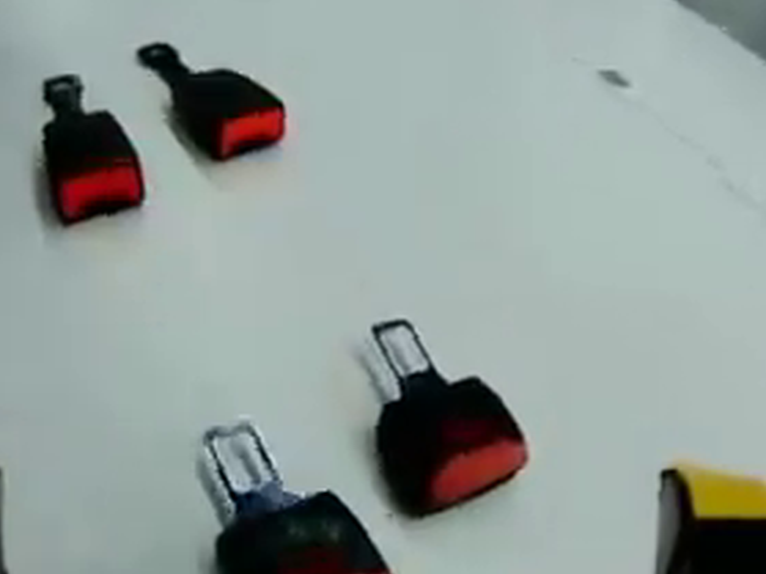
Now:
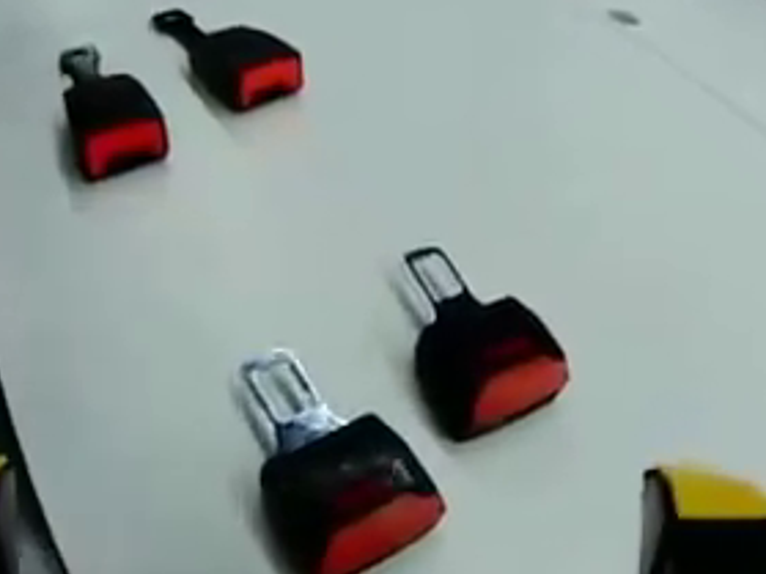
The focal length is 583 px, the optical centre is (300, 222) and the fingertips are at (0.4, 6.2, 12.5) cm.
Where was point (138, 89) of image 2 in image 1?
[117, 130]
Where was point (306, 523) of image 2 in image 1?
out of view
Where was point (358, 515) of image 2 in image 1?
out of view
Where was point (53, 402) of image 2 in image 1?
[20, 451]
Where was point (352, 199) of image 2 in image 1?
[324, 259]
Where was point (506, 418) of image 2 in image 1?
[463, 497]
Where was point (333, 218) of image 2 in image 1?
[304, 279]
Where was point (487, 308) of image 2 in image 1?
[451, 387]
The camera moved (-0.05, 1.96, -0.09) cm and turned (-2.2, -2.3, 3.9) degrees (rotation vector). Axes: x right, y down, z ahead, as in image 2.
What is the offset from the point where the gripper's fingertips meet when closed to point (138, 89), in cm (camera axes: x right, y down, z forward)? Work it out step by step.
Same point in image 1: (117, 130)
Lens distortion: too large to triangulate
Depth ~ 31.4 cm
Right of the camera ~ -9.1 cm
Down from the camera ~ -7.5 cm
Offset = (right, down, depth) - fingertips = (-9.1, -7.5, 31.4) - (0.4, 6.2, 12.5) = (-9.5, -13.7, 18.9) cm
Between the fingers? no
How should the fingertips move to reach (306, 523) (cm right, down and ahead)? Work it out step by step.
Same point in image 1: out of view, so can't triangulate
Depth ~ 16.7 cm
Right of the camera ~ 0.2 cm
Down from the camera ~ 9.5 cm
Offset = (right, down, depth) - fingertips = (0.2, 9.5, 16.7) - (0.4, 6.2, 12.5) = (-0.2, 3.3, 4.2) cm
Between the fingers? no
